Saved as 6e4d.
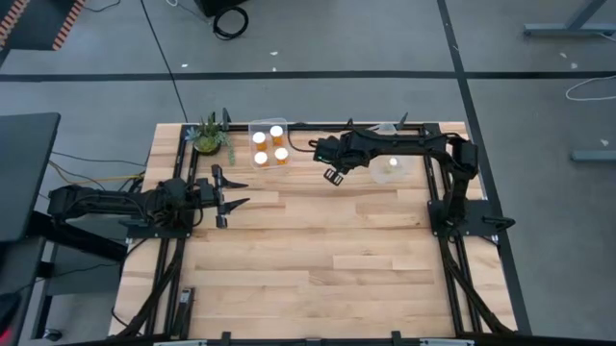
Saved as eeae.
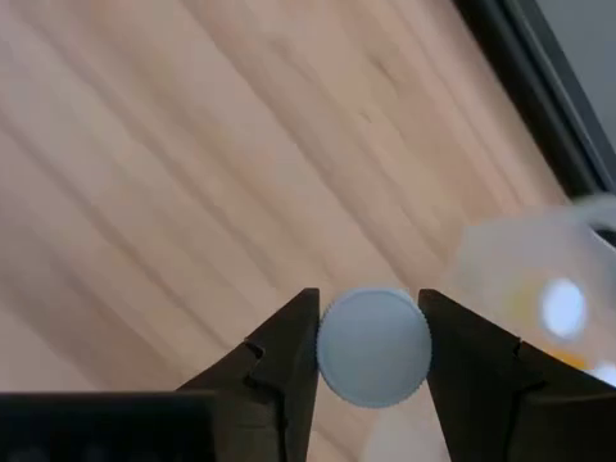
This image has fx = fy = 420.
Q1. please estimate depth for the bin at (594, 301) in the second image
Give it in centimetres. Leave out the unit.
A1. 28.6

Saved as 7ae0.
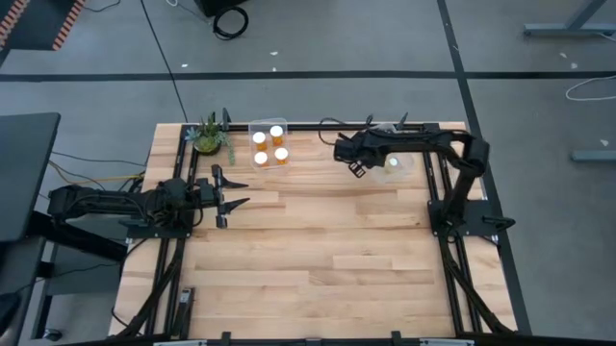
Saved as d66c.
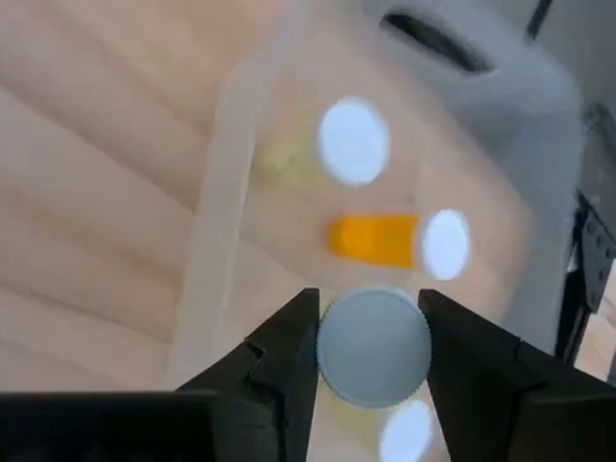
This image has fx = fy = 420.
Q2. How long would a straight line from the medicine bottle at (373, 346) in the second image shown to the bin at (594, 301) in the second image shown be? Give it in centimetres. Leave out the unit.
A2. 27.6

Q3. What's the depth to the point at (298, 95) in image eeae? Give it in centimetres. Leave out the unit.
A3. 21.7

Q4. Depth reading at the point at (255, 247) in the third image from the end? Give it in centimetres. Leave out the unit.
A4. 21.2

